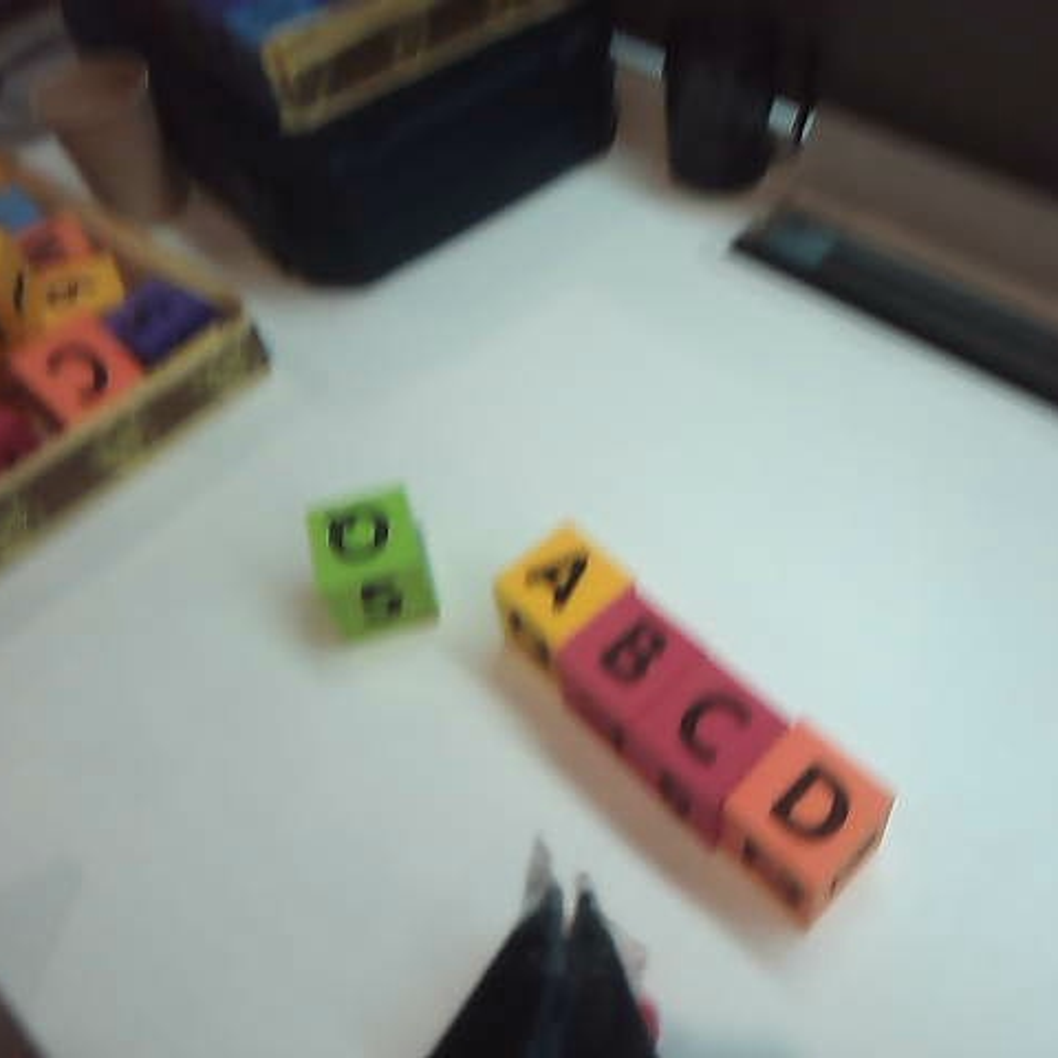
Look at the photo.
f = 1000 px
1. Width across the block located at (805,816), please. I need it in millimeters. A rough figure will do.
Looks like 55 mm.
2. How wide is the cube located at (565,583), for grasping purposes in millimeters? A rough figure will do.
Around 64 mm across.
3. depth from camera for the block located at (805,816)
I need it in millimeters. A rough figure will do.
About 401 mm.
4. Please report the distance between the lens and the cube located at (565,583). I need it in millimeters. A rough figure will do.
It's roughly 473 mm from the lens.
